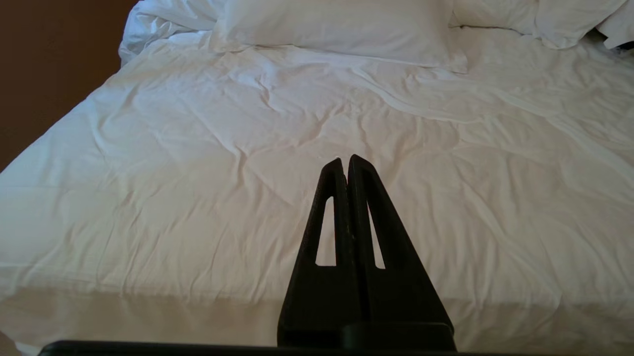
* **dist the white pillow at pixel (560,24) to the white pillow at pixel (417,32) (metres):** 0.466
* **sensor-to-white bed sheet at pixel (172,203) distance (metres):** 0.554
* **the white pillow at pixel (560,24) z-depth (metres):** 0.969
